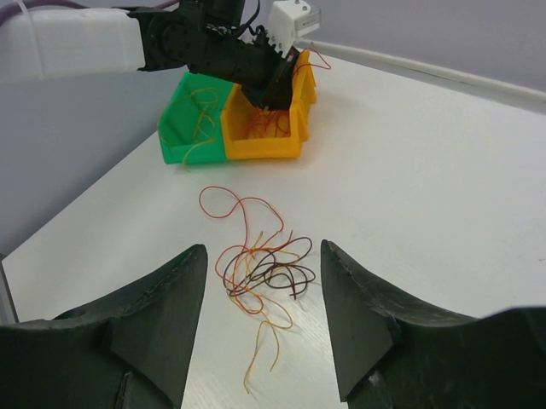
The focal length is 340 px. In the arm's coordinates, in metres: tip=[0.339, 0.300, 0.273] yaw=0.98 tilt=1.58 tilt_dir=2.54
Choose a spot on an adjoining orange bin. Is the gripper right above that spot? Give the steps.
Adjoining orange bin: pixel (243, 127)
Spot straight below the gripper: (344, 380)
Offset right in the picture ≈ -0.101 m
Offset up in the picture ≈ 0.368 m
Picture right, in the arm's axes = (cos(yaw), sin(yaw)) = (cos(0.98), sin(0.98)) = (0.557, 0.830)
Picture up, in the arm's axes = (-sin(yaw), cos(yaw)) = (-0.830, 0.557)
Move = offset right * picture right + offset up * picture up = -0.101 * (0.557, 0.830) + 0.368 * (-0.830, 0.557) = (-0.362, 0.121) m
Goal = tip + move = (0.339, 0.300) + (-0.362, 0.121) = (-0.023, 0.421) m
Length of the move = sqrt((-0.362)^2 + 0.121^2) = 0.382 m
Lined up (within 0.02 m)? 0.382 >= 0.02, so no
